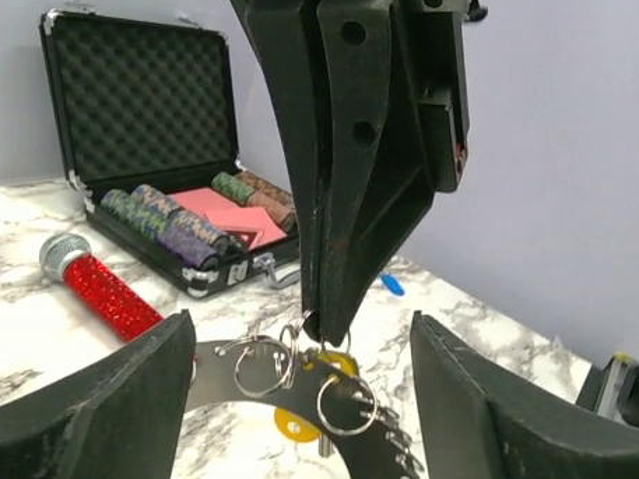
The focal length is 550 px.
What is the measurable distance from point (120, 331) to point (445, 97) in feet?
1.31

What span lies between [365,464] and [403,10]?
0.16 m

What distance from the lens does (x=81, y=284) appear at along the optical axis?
0.53 metres

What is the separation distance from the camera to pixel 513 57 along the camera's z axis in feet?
2.47

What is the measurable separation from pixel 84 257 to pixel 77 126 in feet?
0.69

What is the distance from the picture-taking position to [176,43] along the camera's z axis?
0.79 metres

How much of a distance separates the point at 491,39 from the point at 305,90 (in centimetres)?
66.6

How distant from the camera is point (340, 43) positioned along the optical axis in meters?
0.17

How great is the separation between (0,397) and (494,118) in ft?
2.24

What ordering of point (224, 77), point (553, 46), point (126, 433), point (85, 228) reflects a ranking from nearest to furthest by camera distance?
point (126, 433)
point (85, 228)
point (553, 46)
point (224, 77)

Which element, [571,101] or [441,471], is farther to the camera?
[571,101]

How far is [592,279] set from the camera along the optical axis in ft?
2.51

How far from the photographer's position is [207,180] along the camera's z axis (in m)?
0.84

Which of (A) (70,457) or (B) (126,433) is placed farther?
(B) (126,433)

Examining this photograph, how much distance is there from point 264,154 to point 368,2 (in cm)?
89.4

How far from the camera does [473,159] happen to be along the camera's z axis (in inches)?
31.96

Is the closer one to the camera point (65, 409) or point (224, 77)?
point (65, 409)

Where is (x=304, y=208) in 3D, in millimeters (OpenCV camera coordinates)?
(-6, -11, 203)

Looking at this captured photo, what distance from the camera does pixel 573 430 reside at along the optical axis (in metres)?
0.07

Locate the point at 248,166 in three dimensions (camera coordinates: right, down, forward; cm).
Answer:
(-13.8, -14.0, 106.6)

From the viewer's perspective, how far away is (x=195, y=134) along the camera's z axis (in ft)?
2.74

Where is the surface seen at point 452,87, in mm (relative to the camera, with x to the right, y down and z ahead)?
(49, -56, 202)

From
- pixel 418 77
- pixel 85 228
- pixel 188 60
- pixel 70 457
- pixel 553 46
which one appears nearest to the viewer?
pixel 70 457
